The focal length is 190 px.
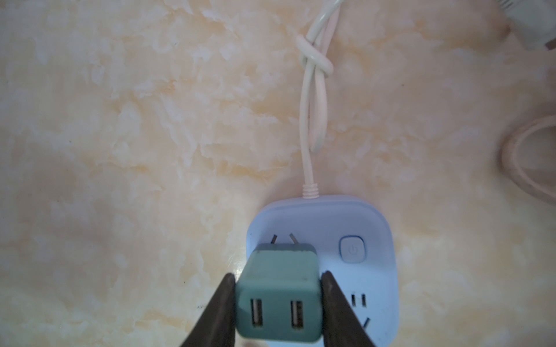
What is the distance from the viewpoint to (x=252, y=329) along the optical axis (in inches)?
3.24

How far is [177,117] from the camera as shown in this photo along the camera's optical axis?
17.0 centimetres

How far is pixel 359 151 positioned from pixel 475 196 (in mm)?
86

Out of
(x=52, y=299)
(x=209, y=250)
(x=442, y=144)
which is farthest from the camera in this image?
(x=52, y=299)

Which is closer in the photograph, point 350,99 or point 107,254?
point 350,99

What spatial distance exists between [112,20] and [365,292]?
0.290 metres

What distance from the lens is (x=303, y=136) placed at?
15.5 centimetres

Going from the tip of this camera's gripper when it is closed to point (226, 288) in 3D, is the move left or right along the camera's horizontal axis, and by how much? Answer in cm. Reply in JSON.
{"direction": "left", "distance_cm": 2.1}

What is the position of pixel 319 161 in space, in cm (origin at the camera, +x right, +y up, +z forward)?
(3.5, 0.9, 15.5)

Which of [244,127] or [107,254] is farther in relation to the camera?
[107,254]

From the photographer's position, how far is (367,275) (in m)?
0.124

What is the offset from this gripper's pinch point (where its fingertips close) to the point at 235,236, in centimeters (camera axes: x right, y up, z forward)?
(-3.6, 0.0, 7.2)

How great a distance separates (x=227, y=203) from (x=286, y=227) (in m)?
0.063

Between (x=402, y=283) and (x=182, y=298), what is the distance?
0.187 metres

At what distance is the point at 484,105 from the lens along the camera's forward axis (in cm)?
13.7

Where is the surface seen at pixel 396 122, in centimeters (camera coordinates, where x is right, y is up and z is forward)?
(9.0, 3.6, 14.6)

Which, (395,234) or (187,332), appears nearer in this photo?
(395,234)

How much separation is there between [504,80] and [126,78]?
29.6 cm

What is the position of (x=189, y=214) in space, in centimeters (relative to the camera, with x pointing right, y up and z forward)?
(-7.7, -3.4, 17.3)

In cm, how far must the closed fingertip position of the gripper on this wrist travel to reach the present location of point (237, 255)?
8.2

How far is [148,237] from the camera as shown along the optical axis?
17.9 centimetres

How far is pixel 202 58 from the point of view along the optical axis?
16.4 centimetres

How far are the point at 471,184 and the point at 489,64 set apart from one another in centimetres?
7.9

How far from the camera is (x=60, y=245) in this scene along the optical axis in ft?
0.634

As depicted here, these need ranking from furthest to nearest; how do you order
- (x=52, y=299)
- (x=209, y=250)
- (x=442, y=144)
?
(x=52, y=299), (x=209, y=250), (x=442, y=144)

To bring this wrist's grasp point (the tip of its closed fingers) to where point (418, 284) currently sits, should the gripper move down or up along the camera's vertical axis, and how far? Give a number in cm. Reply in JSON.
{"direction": "down", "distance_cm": 2.8}

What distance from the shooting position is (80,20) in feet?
0.584
